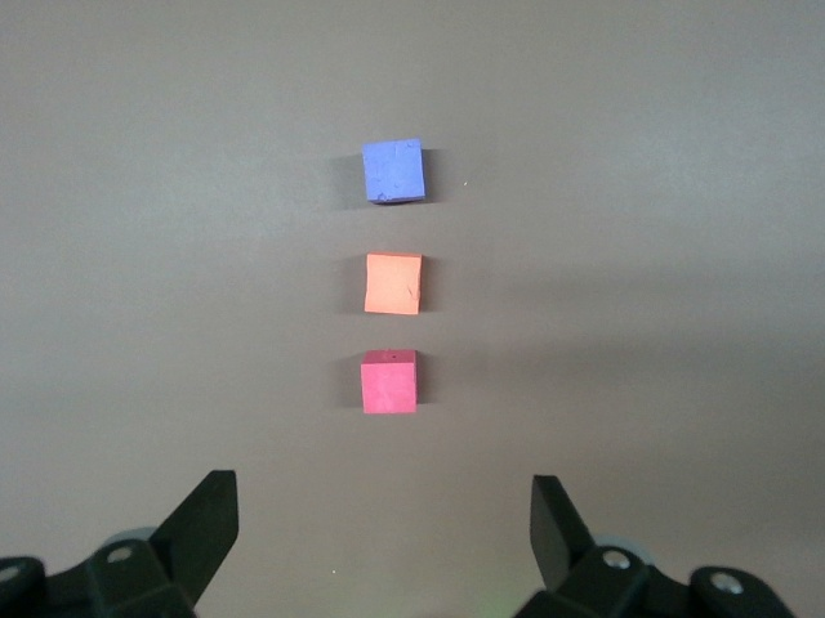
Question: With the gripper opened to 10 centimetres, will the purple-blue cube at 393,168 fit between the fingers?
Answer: Yes

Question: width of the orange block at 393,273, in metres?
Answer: 0.057 metres

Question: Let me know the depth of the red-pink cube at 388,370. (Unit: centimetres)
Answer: 56.2 centimetres

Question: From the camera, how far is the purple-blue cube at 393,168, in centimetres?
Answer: 52.4 centimetres

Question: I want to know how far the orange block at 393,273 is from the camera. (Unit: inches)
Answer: 21.7 inches

